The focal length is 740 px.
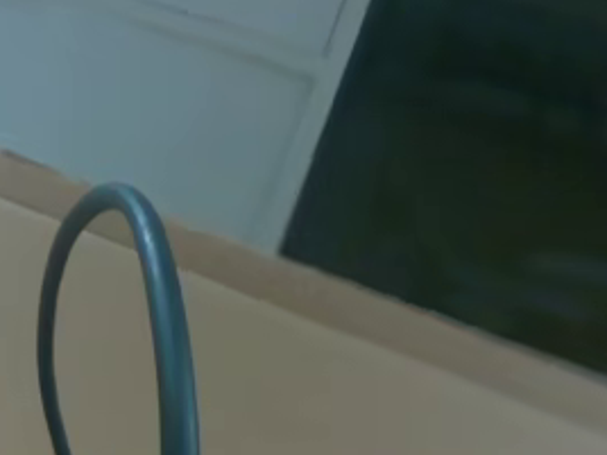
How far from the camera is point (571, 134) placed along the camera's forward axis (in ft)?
4.575

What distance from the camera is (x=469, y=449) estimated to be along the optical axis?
49.3cm

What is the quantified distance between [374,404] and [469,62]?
99.3 centimetres

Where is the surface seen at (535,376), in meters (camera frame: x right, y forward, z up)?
(0.150, 0.511, -0.100)

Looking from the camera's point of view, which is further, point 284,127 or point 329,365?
point 284,127

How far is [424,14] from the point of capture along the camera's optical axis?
53.15 inches

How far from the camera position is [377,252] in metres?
1.296

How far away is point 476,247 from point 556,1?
0.464m

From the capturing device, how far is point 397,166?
132.2 centimetres

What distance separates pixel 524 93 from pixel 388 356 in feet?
3.267

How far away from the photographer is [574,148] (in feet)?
4.570

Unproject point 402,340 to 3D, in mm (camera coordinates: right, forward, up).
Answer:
(63, 501, -76)

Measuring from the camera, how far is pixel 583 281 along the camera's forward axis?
4.507ft

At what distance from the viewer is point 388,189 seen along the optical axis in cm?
131.1

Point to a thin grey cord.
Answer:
(186,390)

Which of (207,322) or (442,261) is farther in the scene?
(442,261)

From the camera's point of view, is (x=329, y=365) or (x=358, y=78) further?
(x=358, y=78)

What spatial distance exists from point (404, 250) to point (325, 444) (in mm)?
845
